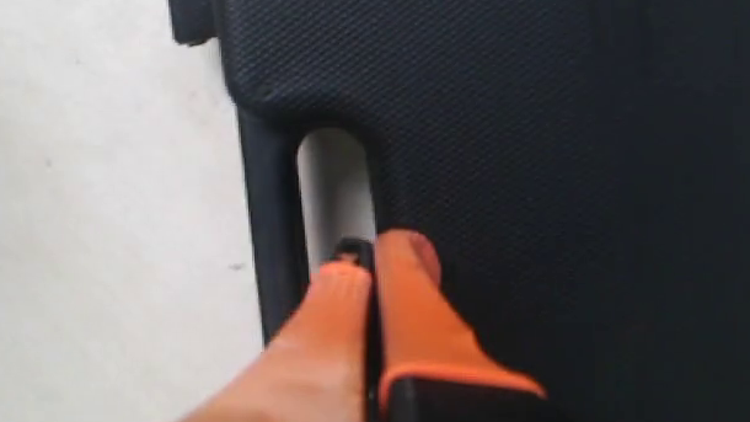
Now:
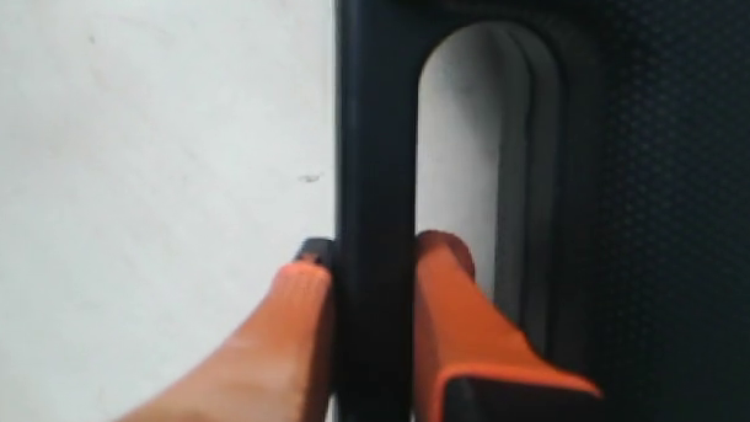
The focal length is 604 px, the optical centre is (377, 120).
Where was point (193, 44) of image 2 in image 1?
[131, 161]
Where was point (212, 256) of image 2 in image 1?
[156, 341]
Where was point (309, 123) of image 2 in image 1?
[231, 219]
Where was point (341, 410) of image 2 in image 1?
moved
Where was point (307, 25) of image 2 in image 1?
[224, 137]
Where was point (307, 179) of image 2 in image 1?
[235, 266]
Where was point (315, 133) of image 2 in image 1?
[237, 226]
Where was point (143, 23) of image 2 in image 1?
[89, 147]
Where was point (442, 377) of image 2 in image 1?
on the gripper
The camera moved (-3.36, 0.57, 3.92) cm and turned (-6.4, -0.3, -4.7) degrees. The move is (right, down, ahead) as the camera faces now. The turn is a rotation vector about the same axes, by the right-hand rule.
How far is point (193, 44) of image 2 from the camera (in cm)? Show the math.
In image 1: (131, 161)
Lens distortion: small
With the camera's turn undone = (131, 161) rotated by (6.4, 0.3, 4.7) degrees = (135, 73)
Disparity in x = 135 - 193 = -58 px
Pixels from centre = 135 - 377 = -242 px
Depth = (focal length × move right - pixels from centre × move ahead) / disparity = (604 × (-3.36) - (-242) × 3.92) / (-58) = (-2029.44 - (-948.64)) / (-58) = -1080.8 / (-58) = 18.6 cm
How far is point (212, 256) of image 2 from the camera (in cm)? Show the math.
In image 1: (156, 341)
Lens distortion: small
With the camera's turn undone = (156, 341) rotated by (6.4, 0.3, 4.7) degrees = (152, 249)
Disparity in x = 152 - 212 = -60 px
Pixels from centre = 152 - 377 = -225 px
Depth = (focal length × move right - pixels from centre × move ahead) / disparity = (604 × (-3.36) - (-225) × 3.92) / (-60) = (-2029.44 - (-882)) / (-60) = -1147.44 / (-60) = 19.1 cm
